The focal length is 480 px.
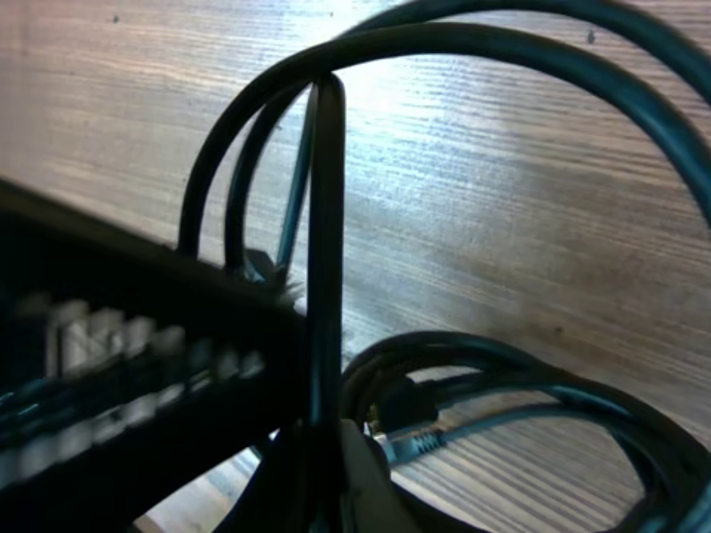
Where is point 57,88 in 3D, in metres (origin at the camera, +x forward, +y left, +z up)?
(0.387, 0.253, 0.151)

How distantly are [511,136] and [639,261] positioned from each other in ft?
0.230

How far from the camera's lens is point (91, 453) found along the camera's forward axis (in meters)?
0.069

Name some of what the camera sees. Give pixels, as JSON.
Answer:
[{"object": "upright strand", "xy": [326, 222]}]

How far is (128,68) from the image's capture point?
0.335 meters

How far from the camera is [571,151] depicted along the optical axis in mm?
198

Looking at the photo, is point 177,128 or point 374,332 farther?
point 177,128

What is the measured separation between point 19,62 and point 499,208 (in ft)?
1.480

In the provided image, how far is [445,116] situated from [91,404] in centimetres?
19.4

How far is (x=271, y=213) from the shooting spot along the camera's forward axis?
0.280m

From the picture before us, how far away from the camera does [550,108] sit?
0.655ft

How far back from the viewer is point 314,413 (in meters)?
0.084

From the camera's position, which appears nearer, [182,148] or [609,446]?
[609,446]

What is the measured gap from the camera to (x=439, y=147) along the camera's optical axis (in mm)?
225

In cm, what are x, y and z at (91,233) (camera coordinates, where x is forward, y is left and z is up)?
(6.6, 3.8, 0.5)

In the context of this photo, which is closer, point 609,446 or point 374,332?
point 609,446

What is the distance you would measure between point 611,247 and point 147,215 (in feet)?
0.961

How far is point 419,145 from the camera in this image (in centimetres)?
23.0
